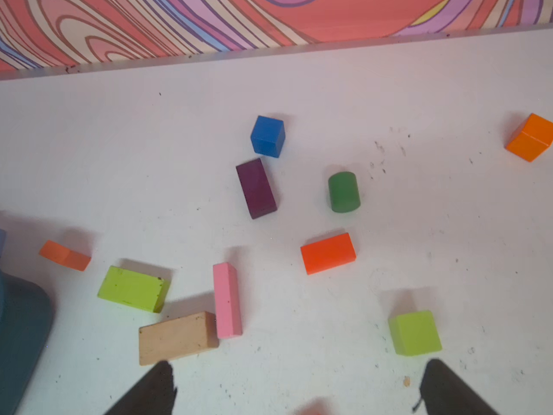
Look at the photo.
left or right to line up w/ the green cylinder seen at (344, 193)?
right

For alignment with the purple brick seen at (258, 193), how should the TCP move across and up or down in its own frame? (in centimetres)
Move the gripper 4.5 cm left and 3.5 cm down.

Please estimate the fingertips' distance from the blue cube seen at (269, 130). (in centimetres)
I estimate 26.9 cm.

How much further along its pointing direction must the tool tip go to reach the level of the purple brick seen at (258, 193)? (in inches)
Still 8.9 in.

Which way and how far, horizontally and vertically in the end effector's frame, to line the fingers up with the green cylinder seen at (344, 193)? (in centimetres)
Go 4.6 cm right and 2.8 cm down.

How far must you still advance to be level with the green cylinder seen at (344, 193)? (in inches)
8.3 in in the pointing direction.

